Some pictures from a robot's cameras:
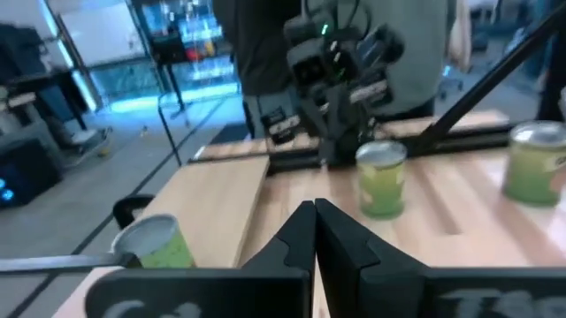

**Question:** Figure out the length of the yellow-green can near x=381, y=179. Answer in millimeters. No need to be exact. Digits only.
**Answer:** 116

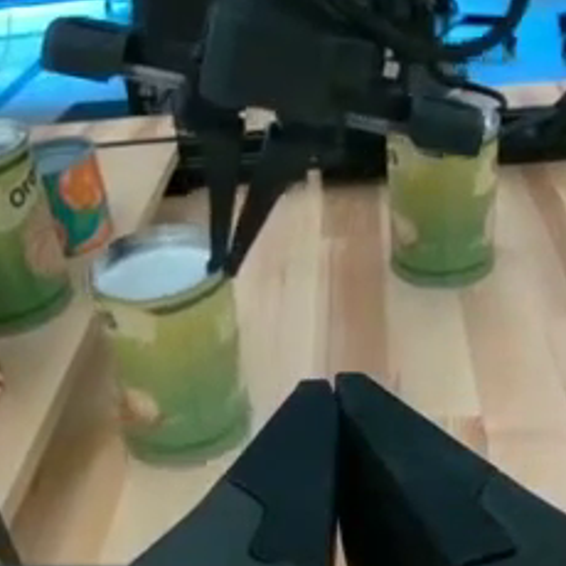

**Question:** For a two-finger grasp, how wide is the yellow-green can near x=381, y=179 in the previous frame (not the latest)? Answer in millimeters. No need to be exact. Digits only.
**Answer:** 62

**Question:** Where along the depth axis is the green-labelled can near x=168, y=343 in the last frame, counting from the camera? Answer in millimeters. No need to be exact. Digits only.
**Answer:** 360

